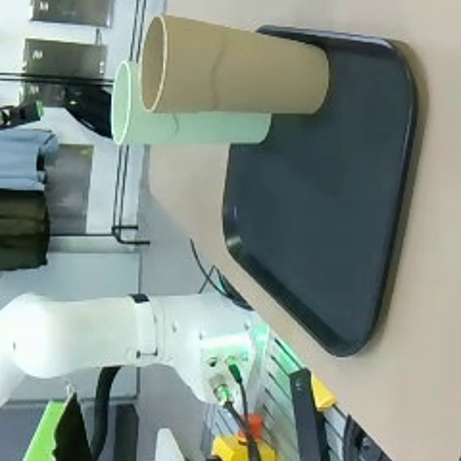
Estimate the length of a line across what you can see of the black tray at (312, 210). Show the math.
Real size ≈ 26.3 cm
Edge pixels: (293, 316), (341, 36)
Size in the image = √((341 − 293)² + (316 − 36)²) = 284 px
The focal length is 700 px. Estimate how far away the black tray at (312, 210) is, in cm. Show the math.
Distance from the camera = focal length × real size ÷ size in the image = 700 × 26.3 ÷ 284 = 64.8 cm
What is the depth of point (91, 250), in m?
4.527
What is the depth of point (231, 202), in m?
0.819
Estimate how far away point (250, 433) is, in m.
1.030
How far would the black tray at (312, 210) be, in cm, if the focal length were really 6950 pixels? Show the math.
Distance from the camera = focal length × real size ÷ size in the image = 6950 × 26.3 ÷ 284 = 643.6 cm
